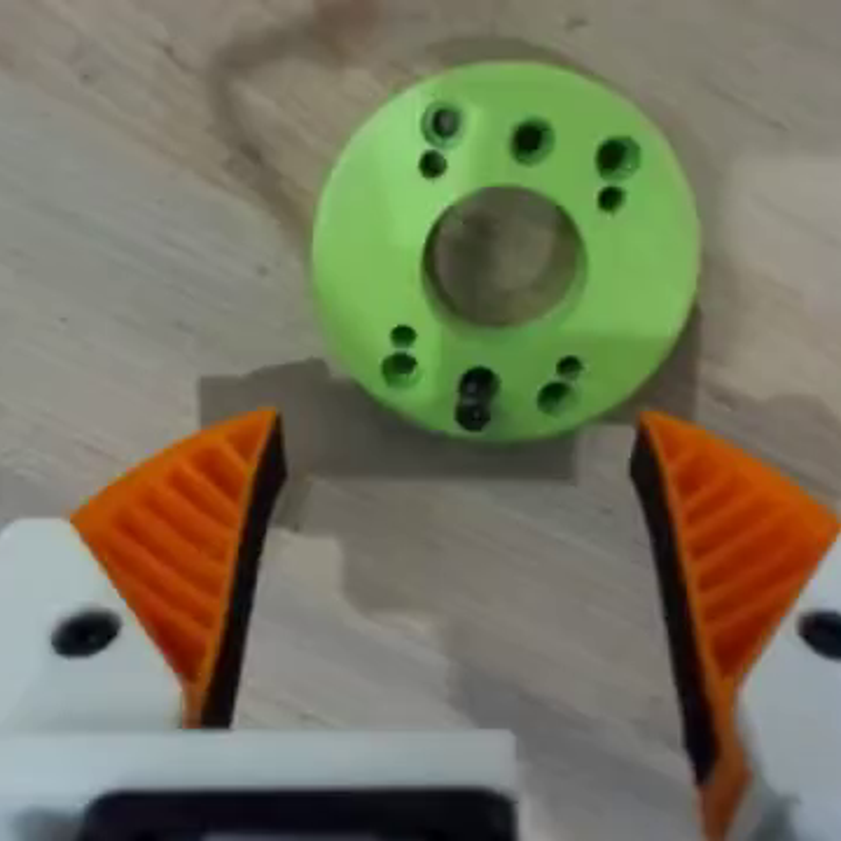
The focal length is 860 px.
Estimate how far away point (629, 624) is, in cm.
24.8
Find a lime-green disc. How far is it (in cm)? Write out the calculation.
Pixel: (505, 124)
Opposite edges: (314, 252), (697, 252)
Span in pixels = 697 − 314 = 383 px
Actual span ≈ 8.7 cm
Depth = focal length × actual span / span in pixels = 860 × 8.7 / 383 = 19.5 cm
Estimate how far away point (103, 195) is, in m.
0.212
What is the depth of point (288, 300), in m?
0.220
